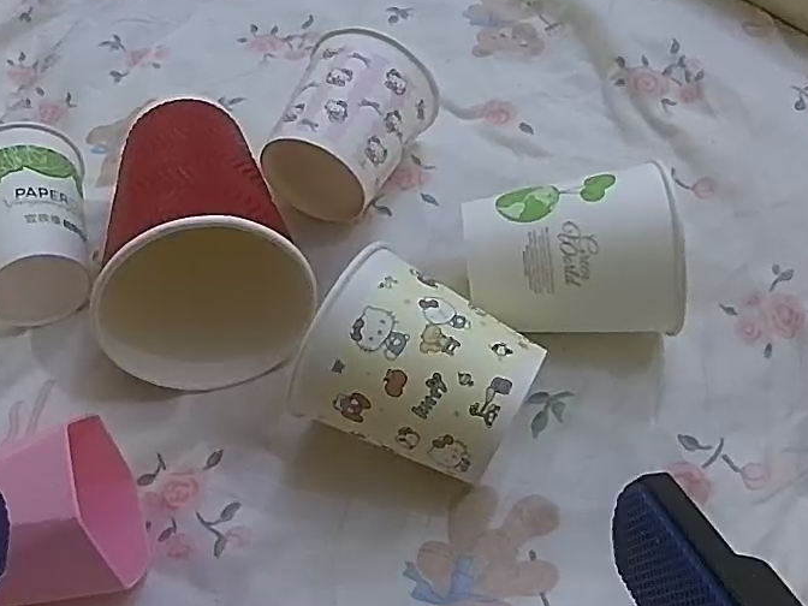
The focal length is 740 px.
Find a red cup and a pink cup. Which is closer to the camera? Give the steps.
Red cup: pixel (202, 299), depth ≈ 28.6 cm
Pink cup: pixel (69, 489), depth ≈ 22.0 cm
Comparison: 22.0 < 28.6
Closer: pink cup
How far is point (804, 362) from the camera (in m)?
0.248
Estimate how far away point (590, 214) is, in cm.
25.3
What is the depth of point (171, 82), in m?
0.448
